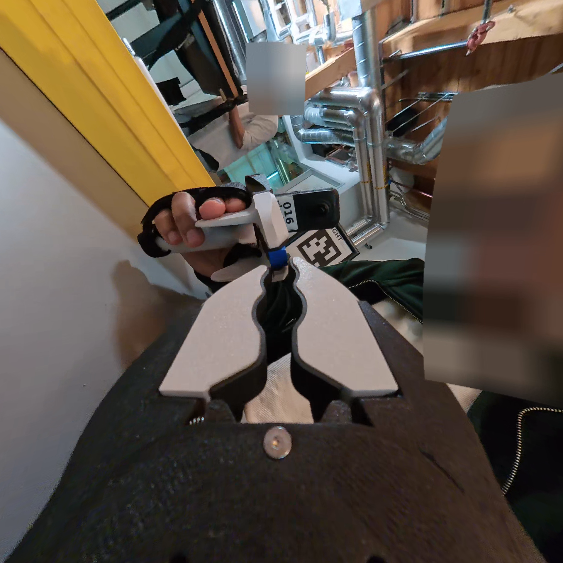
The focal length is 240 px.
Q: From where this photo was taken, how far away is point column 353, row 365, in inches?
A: ~3 in.
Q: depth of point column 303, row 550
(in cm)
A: ~4 cm.
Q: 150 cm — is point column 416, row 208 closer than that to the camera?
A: No.
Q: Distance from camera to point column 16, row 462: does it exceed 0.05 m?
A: Yes.
